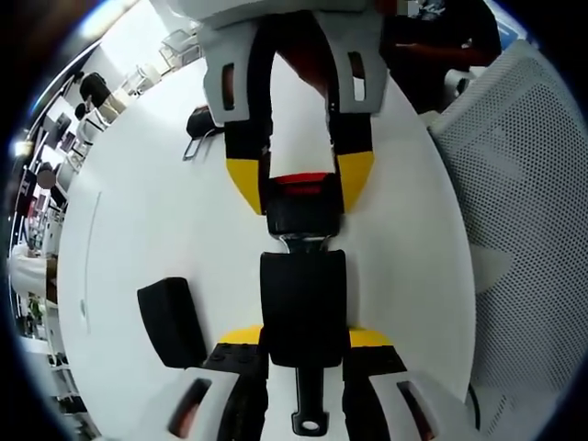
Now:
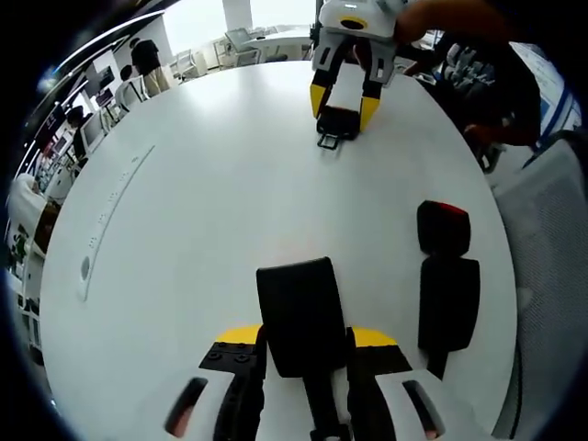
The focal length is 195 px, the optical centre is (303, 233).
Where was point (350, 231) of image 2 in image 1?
[204, 243]
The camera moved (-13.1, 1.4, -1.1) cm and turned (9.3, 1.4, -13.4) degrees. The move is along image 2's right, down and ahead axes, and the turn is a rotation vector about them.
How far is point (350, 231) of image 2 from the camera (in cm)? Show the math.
Same point in image 1: (204, 243)
Lens distortion: too large to triangulate
Depth by eye ≈ 16.0 cm
